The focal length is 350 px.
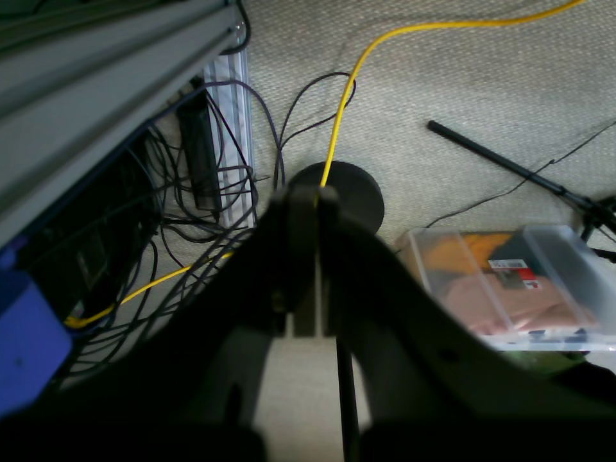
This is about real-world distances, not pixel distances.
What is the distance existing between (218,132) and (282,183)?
16.8cm

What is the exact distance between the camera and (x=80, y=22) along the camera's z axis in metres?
0.202

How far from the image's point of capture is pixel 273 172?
0.724 m

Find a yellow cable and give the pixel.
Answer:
(352, 77)

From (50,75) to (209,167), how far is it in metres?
0.492

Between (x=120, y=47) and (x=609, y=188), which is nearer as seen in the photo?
(x=120, y=47)

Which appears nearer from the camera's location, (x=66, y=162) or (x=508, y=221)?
(x=66, y=162)

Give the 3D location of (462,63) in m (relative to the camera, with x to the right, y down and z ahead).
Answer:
(0.263, -0.285, 0.591)

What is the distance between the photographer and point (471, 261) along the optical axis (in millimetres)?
736

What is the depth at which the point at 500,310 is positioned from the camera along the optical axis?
0.638 m

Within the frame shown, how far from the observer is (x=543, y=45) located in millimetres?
569

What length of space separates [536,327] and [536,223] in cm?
28.8

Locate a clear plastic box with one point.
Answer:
(536, 289)

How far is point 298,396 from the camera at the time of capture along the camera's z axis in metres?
1.289

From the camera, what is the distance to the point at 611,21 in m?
0.544

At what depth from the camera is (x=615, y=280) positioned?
68.0 centimetres

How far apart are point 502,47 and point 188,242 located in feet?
2.362

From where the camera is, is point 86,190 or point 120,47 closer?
point 120,47

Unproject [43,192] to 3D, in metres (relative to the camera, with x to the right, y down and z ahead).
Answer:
(-0.125, -0.018, 0.168)
